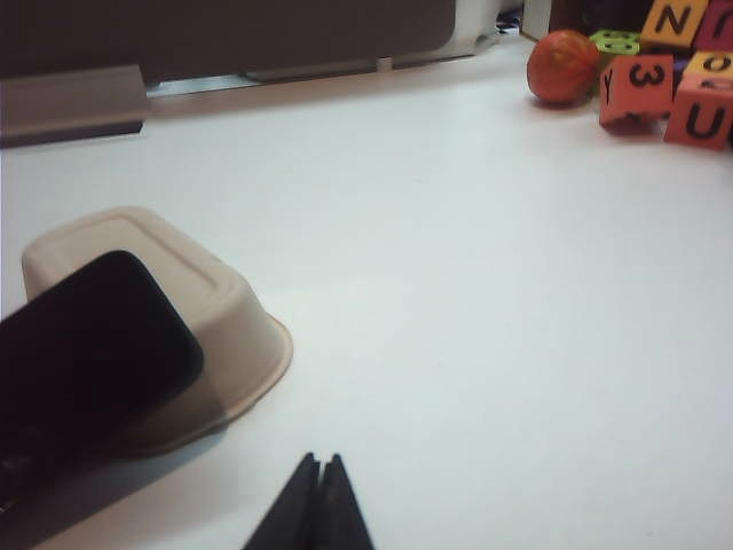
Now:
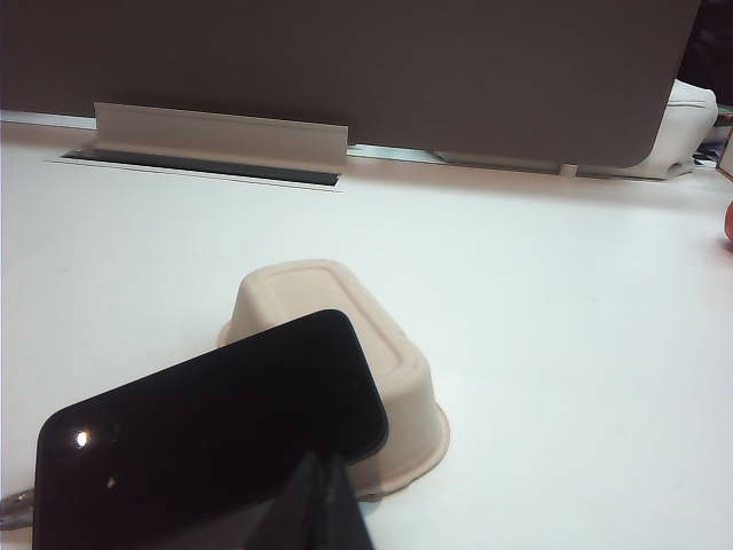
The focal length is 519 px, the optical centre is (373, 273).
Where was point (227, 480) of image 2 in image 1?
[33, 464]
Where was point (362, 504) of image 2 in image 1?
[205, 439]
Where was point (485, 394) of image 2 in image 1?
[325, 296]
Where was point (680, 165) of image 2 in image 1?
[486, 37]
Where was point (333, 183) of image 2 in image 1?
[138, 130]
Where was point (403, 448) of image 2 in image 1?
[239, 371]
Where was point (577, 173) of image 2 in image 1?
[394, 66]
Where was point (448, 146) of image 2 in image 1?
[257, 63]
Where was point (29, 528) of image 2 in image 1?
out of view
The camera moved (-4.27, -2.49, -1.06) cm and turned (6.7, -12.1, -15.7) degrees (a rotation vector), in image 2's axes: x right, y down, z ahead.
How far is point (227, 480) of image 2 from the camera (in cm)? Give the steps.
Same point in image 1: (33, 464)
Lens distortion: small
Corrected for the turn = (33, 464) rotated by (-6.7, 12.1, 15.7) degrees = (120, 430)
Disparity in x = 120 - 227 = -107 px
Pixels from centre = 120 - 373 = -253 px
Depth = (focal length * move right - pixels from centre * move ahead) / disparity = (519 * (-4.27) - (-253) * (-1.06)) / (-107) = (-2216.13 - 268.18) / (-107) = -2484.31 / (-107) = 23.2 cm
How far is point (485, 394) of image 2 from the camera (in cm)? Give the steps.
Same point in image 1: (325, 296)
Lens distortion: small
Corrected for the turn = (325, 296) rotated by (-6.7, 12.1, 15.7) degrees = (421, 358)
Disparity in x = 421 - 485 = -64 px
Pixels from centre = 421 - 373 = 48 px
Depth = (focal length * move right - pixels from centre * move ahead) / disparity = (519 * (-4.27) - 48 * (-1.06)) / (-64) = (-2216.13 - (-50.88)) / (-64) = -2165.25 / (-64) = 33.8 cm
